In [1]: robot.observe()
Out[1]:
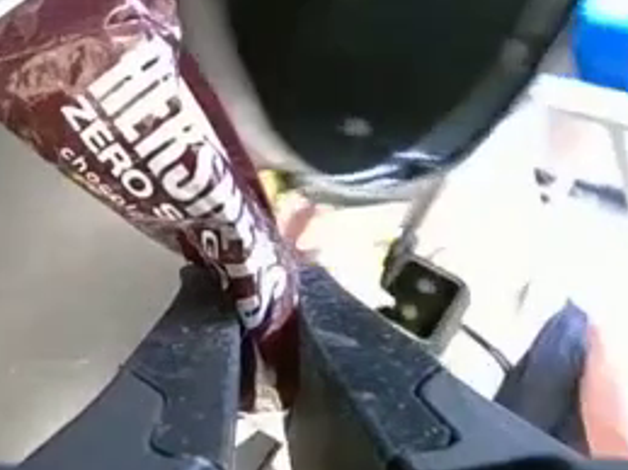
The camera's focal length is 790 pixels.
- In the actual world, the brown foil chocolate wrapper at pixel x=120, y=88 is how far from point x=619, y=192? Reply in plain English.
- ~235.7 cm
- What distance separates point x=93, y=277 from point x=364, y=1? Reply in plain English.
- 15.3 cm or so.
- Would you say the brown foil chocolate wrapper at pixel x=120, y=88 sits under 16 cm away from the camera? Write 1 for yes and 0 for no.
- 1
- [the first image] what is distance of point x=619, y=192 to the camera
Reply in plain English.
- Looks like 229.2 cm.
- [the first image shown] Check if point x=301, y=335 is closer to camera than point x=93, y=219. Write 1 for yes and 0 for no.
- 1
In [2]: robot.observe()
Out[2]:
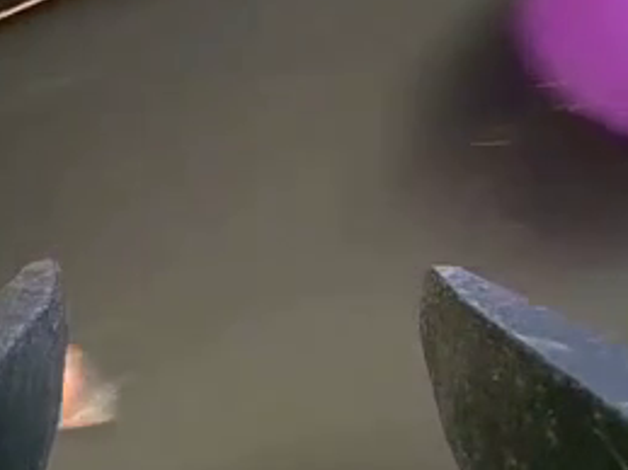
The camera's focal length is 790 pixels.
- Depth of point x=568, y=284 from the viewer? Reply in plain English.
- That's 29.4 cm.
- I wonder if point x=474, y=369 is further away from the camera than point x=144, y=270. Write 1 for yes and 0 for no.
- 0
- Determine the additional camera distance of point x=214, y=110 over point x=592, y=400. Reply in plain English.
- Roughly 22.5 cm.
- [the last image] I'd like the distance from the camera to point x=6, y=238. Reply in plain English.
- It's 26.9 cm away.
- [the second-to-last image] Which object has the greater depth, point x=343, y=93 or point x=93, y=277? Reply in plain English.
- Point x=93, y=277 is more distant.
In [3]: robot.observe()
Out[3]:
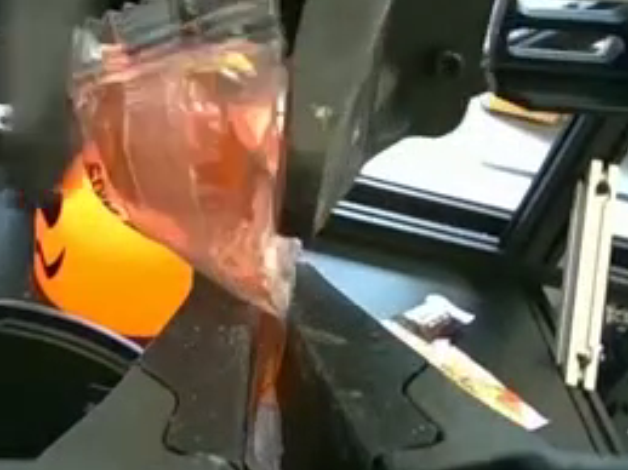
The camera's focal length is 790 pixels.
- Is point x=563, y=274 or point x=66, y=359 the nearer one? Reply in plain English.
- Pretty sure it's point x=66, y=359.
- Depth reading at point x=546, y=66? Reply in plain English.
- It's roughly 17.1 cm from the lens.
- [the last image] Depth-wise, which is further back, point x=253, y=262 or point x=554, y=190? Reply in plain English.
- It's point x=554, y=190.
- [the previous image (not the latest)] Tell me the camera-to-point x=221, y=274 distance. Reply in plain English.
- Depth: 27.6 cm.
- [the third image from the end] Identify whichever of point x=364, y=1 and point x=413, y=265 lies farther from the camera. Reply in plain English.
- Point x=413, y=265 is further away.
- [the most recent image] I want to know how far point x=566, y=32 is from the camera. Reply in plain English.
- About 16.9 cm from the camera.
